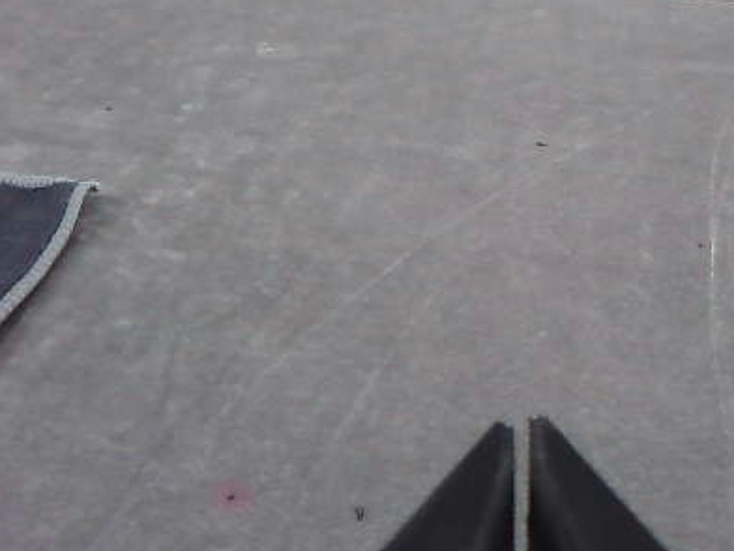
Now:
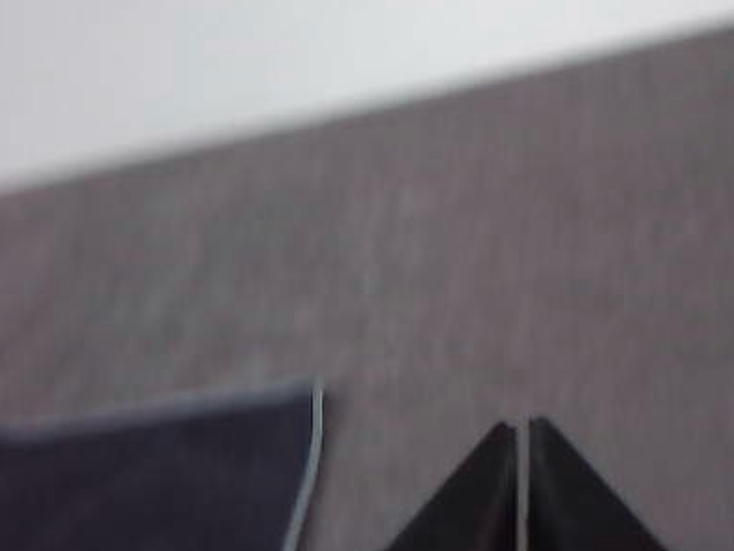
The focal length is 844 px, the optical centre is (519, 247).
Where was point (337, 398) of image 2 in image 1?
[106, 207]
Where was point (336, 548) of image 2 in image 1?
[39, 359]
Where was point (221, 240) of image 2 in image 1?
[21, 29]
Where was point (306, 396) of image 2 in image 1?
[64, 196]
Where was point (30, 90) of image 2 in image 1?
out of view
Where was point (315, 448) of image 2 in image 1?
[54, 249]
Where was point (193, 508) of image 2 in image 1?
out of view
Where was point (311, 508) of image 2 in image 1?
[23, 311]
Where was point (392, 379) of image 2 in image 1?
[184, 204]
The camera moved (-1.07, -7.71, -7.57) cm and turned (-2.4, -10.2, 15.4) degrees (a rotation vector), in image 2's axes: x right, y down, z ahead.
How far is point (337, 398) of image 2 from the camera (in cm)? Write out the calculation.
In image 1: (106, 207)
Lens distortion: small
Without the rotation = (106, 207) rotated by (2.4, 10.2, -15.4) degrees = (277, 260)
Parallax in y = 260 - 398 = -138 px
Pixels from centre = 260 - 247 = 13 px
Depth = (focal length * move down - pixels from centre * move ahead) / parallax = (844 * (-7.71) - 13 * (-7.57)) / (-138) = (-6507.24 - (-98.41)) / (-138) = -6408.83 / (-138) = 46.4 cm
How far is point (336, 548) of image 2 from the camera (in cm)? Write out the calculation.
In image 1: (39, 359)
Lens distortion: small
Without the rotation = (39, 359) rotated by (2.4, 10.2, -15.4) degrees = (260, 411)
Parallax in y = 411 - 548 = -137 px
Pixels from centre = 411 - 247 = 164 px
Depth = (focal length * move down - pixels from centre * move ahead) / parallax = (844 * (-7.71) - 164 * (-7.57)) / (-137) = (-6507.24 - (-1241.48)) / (-137) = -5265.76 / (-137) = 38.4 cm
